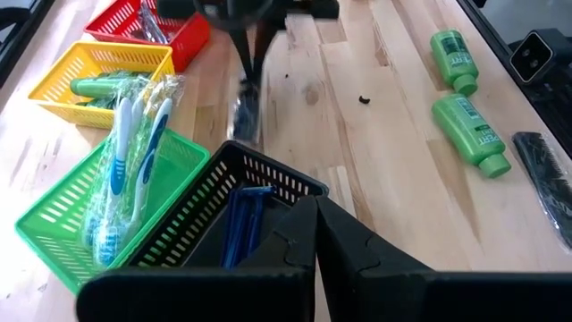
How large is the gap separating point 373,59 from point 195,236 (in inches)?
12.99

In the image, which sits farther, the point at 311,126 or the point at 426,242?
the point at 311,126

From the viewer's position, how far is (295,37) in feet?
1.493

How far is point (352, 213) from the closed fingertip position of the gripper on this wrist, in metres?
0.196

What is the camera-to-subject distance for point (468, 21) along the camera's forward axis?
43.3 cm

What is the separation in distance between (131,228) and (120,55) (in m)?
0.260

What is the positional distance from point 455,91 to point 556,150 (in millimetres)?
122

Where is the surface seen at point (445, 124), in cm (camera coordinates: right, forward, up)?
(17.7, 32.3, 4.4)

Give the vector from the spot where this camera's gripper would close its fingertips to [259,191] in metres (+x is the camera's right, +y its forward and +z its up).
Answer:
(-0.038, 0.184, -0.009)

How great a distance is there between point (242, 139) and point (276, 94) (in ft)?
0.280

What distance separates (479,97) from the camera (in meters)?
0.355

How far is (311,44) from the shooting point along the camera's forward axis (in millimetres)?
442

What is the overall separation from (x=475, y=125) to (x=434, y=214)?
0.344ft

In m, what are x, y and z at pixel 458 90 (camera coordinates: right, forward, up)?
(0.207, 0.350, 0.089)

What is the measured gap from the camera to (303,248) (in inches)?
2.62

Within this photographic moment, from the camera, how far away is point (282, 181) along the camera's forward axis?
10.97 inches

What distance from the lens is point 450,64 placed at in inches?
14.11

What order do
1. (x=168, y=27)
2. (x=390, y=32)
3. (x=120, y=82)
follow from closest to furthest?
(x=120, y=82)
(x=390, y=32)
(x=168, y=27)

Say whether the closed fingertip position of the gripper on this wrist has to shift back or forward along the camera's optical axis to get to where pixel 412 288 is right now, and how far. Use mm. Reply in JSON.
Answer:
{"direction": "back", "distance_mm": 71}

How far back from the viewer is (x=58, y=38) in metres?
0.519

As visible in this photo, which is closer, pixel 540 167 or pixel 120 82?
pixel 540 167

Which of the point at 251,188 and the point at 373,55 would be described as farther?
the point at 373,55

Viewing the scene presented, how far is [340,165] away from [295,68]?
0.174m

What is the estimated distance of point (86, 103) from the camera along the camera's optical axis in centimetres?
38.3

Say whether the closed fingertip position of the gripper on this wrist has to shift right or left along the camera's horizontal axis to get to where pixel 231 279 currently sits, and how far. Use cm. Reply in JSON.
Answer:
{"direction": "left", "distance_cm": 1.7}

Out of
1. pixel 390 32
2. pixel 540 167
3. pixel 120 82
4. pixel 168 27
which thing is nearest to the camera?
pixel 540 167

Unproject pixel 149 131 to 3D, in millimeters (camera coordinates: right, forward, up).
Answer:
(-134, 281, 32)
